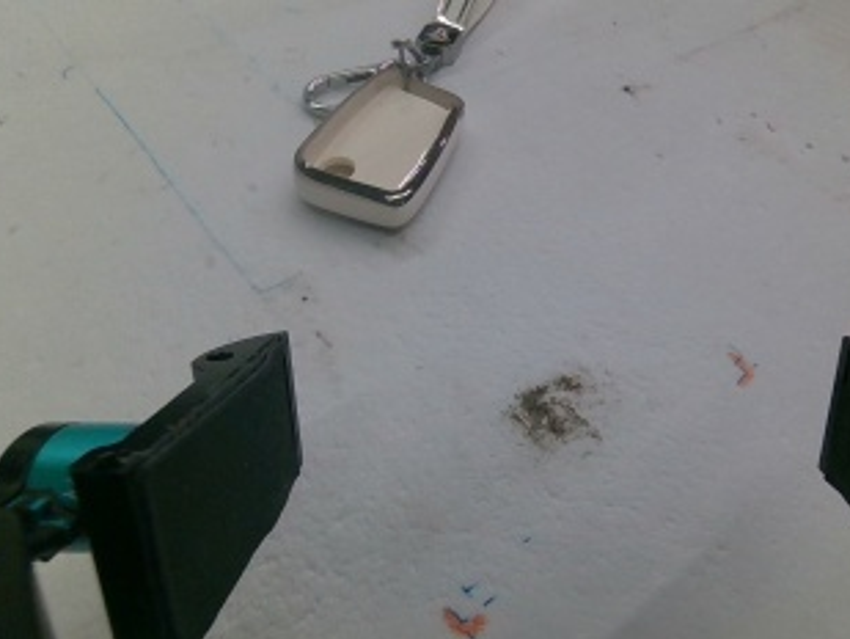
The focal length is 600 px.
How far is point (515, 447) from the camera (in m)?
0.15
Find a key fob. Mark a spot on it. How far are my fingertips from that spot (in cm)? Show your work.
Where the fingertips would meet: pixel (551, 370), depth ≈ 11.4 cm
Key fob: pixel (372, 155), depth ≈ 19.3 cm
Forward = object depth − fingertip depth = 19.3 − 11.4 = 7.9 cm
Right of the fingertips ≈ -5.1 cm
Down from the fingertips ≈ -6.4 cm
Total distance = √(forward² + right² + down²) = √(7.9² + (-5.1)² + (-6.4)²) = 11.4 cm
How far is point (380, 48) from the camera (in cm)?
25.3
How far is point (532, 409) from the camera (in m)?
0.15
